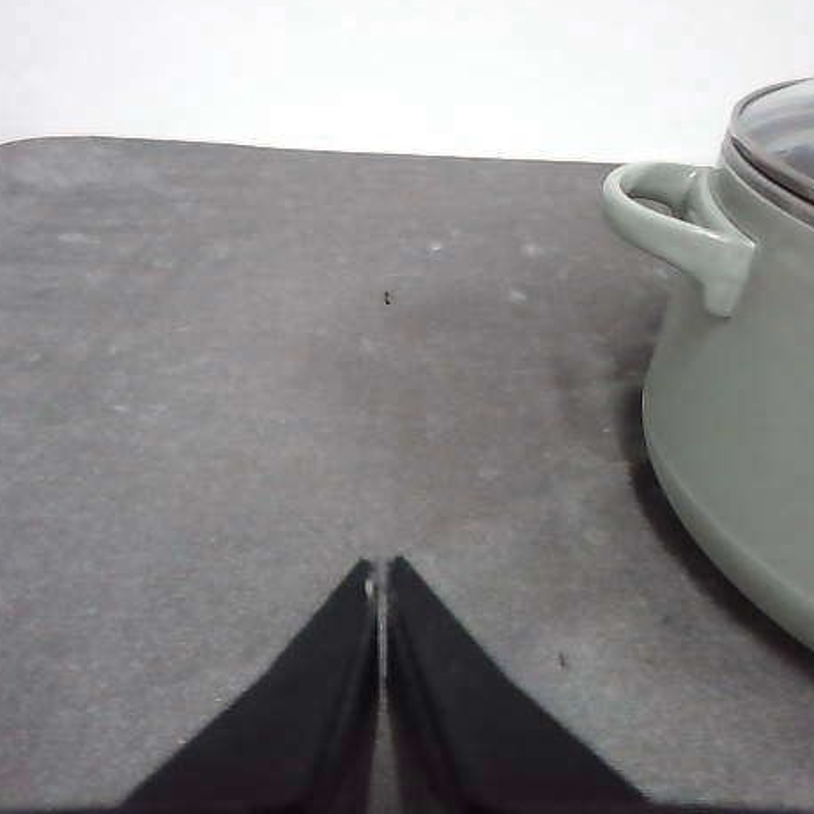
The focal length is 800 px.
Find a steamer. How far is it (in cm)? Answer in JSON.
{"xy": [795, 445], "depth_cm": 22.7}
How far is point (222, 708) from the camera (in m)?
0.241
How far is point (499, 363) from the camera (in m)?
0.418
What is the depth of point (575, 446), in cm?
35.8
